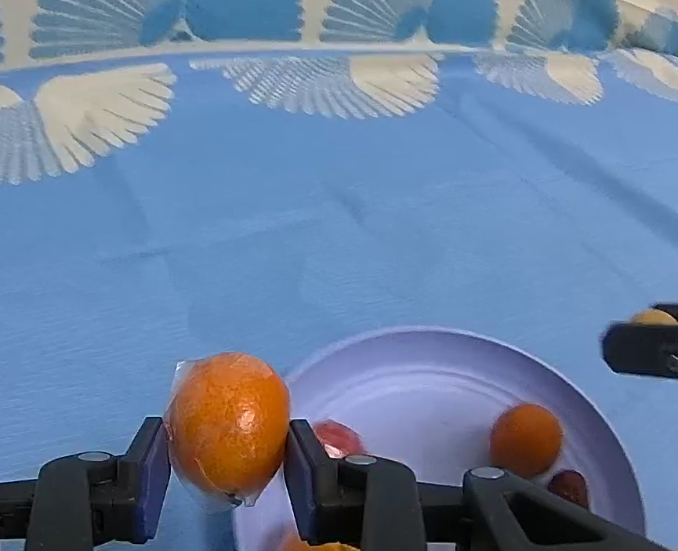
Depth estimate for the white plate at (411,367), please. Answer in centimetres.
30.9 cm from the camera.
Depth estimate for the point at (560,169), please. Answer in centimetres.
52.7 cm from the camera.
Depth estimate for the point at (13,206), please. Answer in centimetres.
36.3 cm from the camera.
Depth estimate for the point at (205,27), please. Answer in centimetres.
53.5 cm from the camera.
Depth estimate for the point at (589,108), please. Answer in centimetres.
66.7 cm from the camera.
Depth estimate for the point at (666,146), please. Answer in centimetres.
63.9 cm from the camera.
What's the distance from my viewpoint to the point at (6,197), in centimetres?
It's 36.8 cm away.
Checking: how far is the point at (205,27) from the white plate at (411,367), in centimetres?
roughly 40.9 cm
